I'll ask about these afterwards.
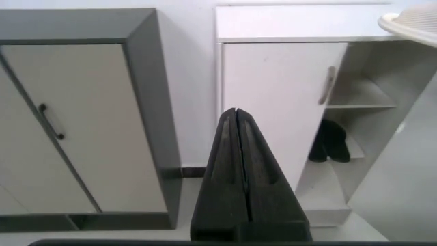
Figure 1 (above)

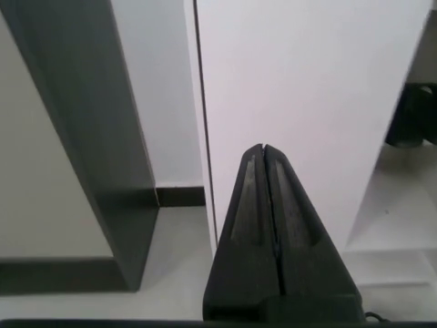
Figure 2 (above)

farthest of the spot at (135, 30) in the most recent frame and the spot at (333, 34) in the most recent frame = the spot at (135, 30) in the most recent frame
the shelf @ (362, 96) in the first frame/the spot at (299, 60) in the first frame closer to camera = the spot at (299, 60) in the first frame
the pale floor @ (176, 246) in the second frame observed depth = 29 inches
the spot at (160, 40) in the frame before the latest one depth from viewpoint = 26 inches
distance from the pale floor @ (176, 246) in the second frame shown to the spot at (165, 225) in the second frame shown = 3 inches
